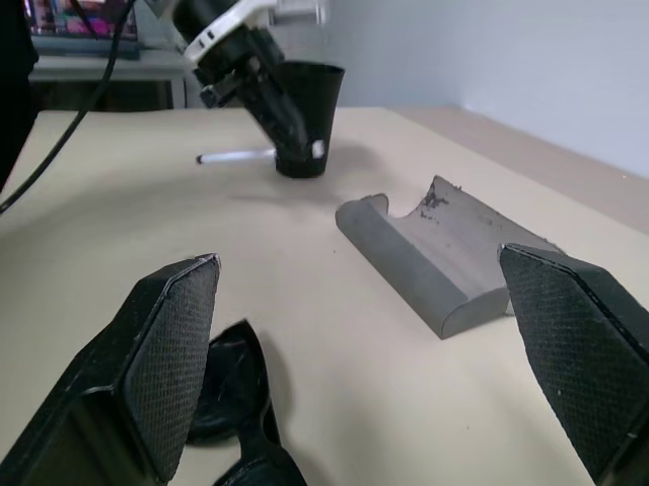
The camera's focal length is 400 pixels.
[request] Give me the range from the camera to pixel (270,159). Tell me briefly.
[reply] Maybe 49.9 centimetres.
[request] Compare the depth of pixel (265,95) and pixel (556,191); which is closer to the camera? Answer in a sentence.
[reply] Pixel (265,95) is nearer.
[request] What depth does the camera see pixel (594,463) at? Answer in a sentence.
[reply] That's 6.7 centimetres.
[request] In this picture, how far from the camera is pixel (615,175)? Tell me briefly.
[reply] Roughly 58.3 centimetres from the viewpoint.
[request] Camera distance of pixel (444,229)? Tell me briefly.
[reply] Estimated at 37.6 centimetres.
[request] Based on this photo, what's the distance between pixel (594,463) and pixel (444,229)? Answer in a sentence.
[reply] It comes to 32.0 centimetres.
